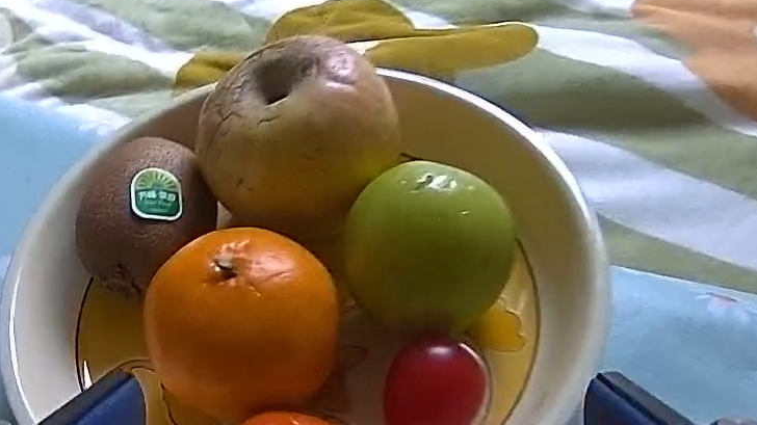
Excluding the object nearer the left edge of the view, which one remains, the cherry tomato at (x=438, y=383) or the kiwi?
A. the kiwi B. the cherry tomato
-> B. the cherry tomato
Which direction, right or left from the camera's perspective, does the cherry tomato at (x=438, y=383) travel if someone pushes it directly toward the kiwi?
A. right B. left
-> B. left
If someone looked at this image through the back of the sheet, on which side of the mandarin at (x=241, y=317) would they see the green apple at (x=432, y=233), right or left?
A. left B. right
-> A. left
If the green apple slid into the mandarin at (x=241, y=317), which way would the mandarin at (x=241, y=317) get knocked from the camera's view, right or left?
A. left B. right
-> A. left
